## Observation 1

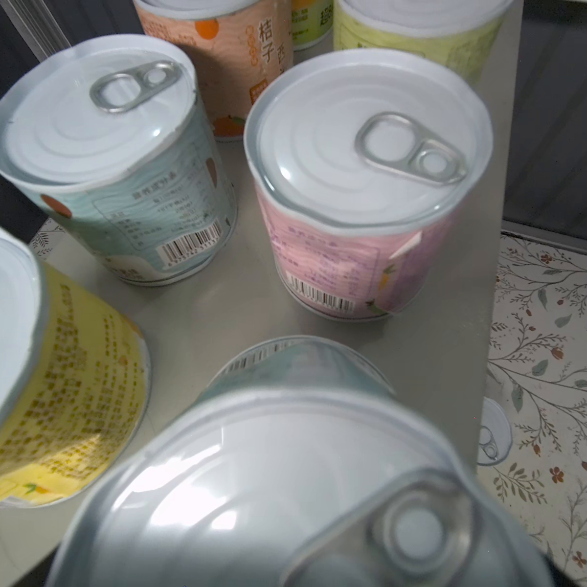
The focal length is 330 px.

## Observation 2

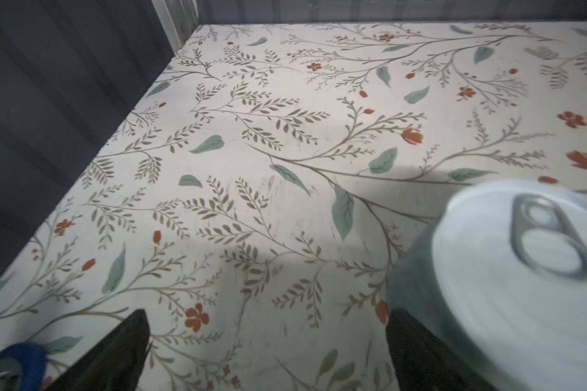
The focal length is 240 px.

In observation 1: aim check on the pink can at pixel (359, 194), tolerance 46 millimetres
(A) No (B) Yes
(A)
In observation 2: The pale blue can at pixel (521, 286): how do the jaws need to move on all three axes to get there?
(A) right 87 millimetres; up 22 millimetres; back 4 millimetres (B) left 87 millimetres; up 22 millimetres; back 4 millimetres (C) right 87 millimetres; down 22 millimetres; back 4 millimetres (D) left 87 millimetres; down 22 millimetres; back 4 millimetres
(A)
